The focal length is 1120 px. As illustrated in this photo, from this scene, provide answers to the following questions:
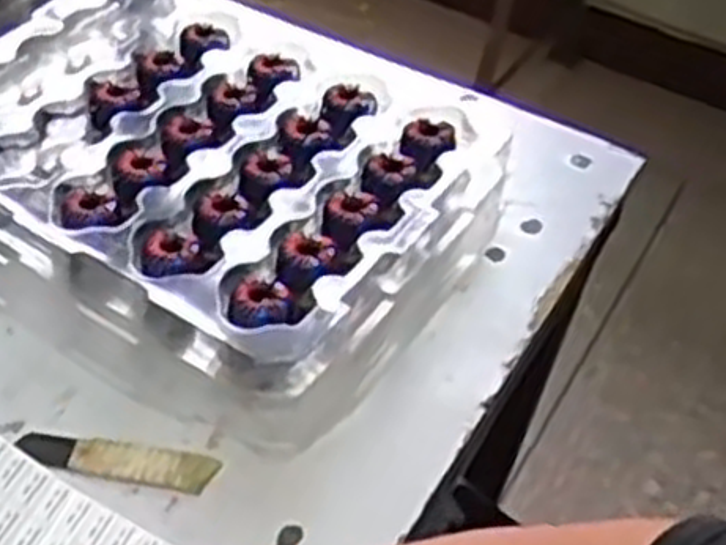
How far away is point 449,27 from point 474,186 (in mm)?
1683

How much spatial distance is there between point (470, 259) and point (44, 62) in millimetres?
294

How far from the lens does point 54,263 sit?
0.57 m

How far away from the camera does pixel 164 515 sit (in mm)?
515

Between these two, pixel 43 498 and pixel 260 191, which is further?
pixel 260 191

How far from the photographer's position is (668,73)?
7.188 ft

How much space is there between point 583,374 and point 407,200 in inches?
41.90

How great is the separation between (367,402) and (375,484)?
1.73 inches

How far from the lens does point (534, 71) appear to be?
216.7cm

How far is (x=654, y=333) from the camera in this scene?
5.681 ft

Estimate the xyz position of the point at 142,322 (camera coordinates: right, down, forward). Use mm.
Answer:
(-110, 25, 552)

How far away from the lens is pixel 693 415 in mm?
1635

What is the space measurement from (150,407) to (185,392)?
1.9cm

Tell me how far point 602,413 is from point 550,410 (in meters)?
0.08

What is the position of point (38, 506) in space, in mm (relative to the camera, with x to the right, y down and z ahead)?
(-146, 105, 494)

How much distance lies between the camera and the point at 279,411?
56.1 cm

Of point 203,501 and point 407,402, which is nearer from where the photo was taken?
point 203,501

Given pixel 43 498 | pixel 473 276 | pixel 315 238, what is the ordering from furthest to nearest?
pixel 473 276 > pixel 315 238 > pixel 43 498

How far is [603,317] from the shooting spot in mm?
1707

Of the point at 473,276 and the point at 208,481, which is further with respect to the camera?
the point at 473,276

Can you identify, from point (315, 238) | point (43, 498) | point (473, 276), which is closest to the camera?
point (43, 498)

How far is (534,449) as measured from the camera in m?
1.51

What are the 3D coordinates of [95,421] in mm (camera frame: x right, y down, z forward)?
(-135, 75, 556)
